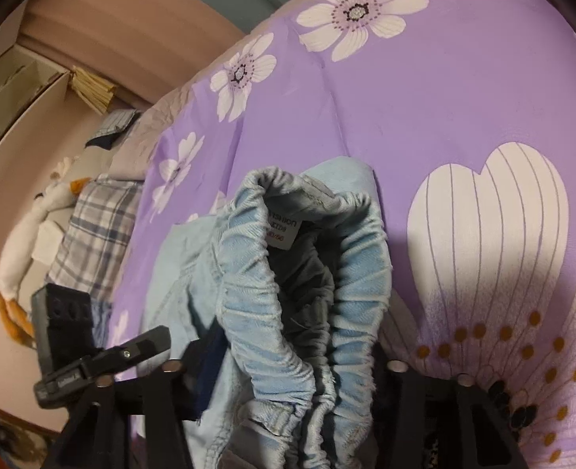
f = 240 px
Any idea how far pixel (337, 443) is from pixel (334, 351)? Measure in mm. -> It's about 38 mm.
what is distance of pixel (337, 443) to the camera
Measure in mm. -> The depth is 64 mm.
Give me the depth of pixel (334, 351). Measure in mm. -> Its depth is about 89 mm.
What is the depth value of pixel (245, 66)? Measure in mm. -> About 448 mm from the camera.
